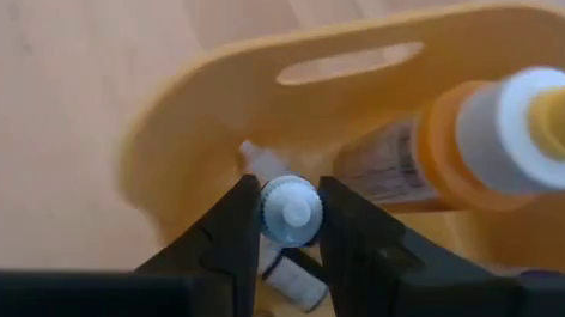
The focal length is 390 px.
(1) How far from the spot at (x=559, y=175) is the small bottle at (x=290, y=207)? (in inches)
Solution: around 2.3 in
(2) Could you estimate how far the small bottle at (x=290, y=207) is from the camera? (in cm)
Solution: around 9.5 cm
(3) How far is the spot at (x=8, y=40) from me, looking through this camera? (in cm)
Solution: around 15.9 cm
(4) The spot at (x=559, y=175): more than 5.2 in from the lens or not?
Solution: no
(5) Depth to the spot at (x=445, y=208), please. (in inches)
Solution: around 4.6 in
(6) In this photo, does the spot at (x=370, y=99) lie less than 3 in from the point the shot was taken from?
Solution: no
